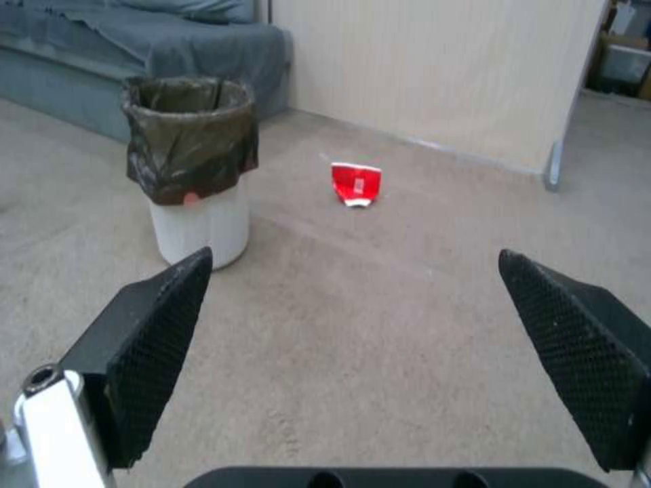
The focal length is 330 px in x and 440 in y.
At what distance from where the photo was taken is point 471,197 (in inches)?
42.10

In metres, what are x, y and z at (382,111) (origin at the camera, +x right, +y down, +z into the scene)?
(0.263, -0.464, 1.514)

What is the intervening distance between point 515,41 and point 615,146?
1.056 m

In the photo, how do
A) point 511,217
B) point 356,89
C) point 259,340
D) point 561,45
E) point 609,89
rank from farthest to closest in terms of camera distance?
point 609,89, point 356,89, point 561,45, point 511,217, point 259,340

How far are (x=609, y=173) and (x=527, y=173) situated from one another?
1.488ft

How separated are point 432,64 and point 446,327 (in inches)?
41.14

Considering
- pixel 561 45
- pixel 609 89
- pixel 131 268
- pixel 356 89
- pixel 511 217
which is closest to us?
pixel 131 268

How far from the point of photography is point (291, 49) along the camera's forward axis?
5.236 feet

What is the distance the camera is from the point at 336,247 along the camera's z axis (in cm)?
77.0

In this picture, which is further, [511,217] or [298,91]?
[298,91]

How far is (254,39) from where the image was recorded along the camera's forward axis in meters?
1.320

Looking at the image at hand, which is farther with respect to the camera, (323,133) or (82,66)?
(323,133)

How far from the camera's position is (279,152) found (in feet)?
3.976

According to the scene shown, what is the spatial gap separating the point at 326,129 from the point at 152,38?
0.728 meters

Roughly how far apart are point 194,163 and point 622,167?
72.51 inches

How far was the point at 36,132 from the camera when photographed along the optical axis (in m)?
1.122

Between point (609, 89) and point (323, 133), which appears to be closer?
point (323, 133)

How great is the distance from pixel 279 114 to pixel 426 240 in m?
1.003

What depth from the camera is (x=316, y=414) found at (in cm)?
43.9

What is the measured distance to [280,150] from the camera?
122.5 centimetres

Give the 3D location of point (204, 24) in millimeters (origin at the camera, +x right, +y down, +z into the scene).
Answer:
(-489, -672, 1319)

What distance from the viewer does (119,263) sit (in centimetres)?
66.5

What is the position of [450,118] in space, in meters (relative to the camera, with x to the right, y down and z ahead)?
(0.534, -0.407, 1.400)
